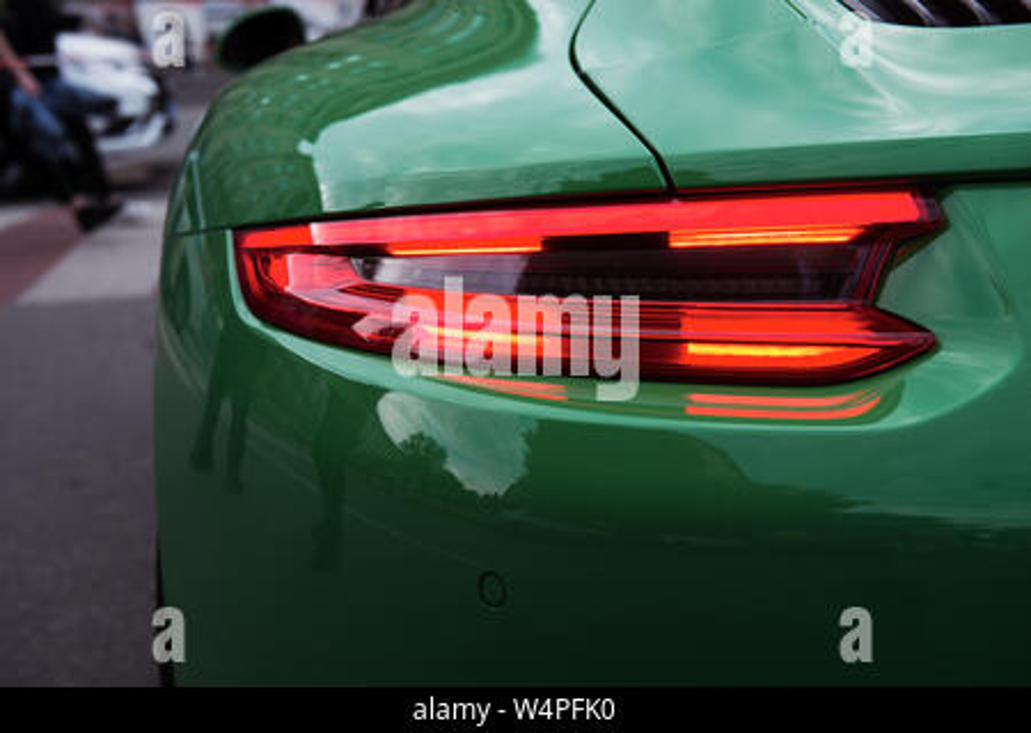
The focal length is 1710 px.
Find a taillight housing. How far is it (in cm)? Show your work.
Position in the image: (615, 250)
Edges: (244, 278), (931, 340)
Span in the image = sqrt((931 - 244)^2 + (340 - 278)^2) = 690 px
Actual span ≈ 44.0 cm
Depth = focal length * actual span / span in the image = 1710 * 44.0 / 690 = 109.0 cm
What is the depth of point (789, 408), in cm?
107.7
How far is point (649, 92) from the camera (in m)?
1.10
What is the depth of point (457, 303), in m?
1.10
